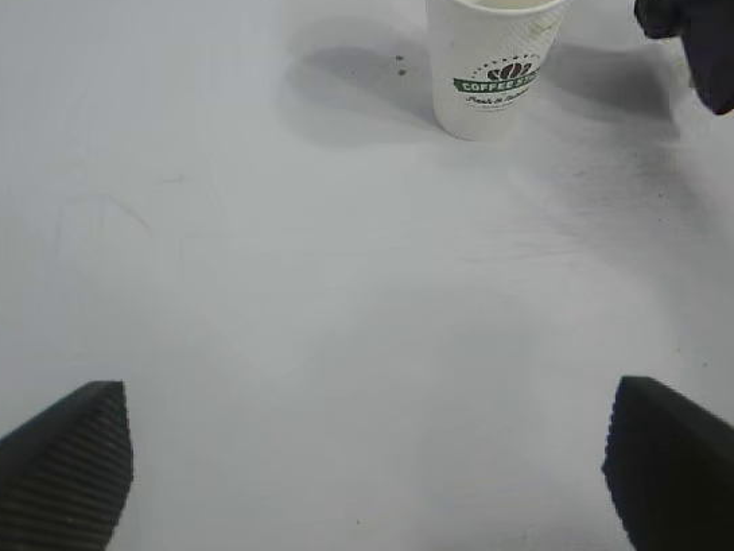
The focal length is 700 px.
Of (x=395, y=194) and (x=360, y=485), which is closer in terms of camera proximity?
(x=360, y=485)

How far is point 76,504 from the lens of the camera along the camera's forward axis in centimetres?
10.4

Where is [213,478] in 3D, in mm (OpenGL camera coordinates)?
(-76, -101, -351)

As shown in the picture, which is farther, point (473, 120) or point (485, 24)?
point (473, 120)

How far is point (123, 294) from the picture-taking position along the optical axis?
399 mm

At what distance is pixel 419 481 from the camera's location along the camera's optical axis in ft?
1.15

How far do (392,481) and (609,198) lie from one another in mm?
216

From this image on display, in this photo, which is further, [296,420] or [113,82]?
[113,82]

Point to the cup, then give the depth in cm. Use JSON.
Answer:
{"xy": [504, 41], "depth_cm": 35.0}

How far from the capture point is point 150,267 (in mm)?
407

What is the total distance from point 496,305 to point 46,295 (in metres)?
0.26

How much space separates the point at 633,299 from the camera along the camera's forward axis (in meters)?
0.39

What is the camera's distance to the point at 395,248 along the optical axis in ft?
1.35

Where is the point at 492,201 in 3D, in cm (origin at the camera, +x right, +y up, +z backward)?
(7.7, 4.6, -42.6)

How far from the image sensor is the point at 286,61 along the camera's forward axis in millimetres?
480

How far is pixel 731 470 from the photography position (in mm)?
88

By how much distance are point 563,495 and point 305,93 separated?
0.968 ft

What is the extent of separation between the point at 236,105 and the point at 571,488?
31.0cm
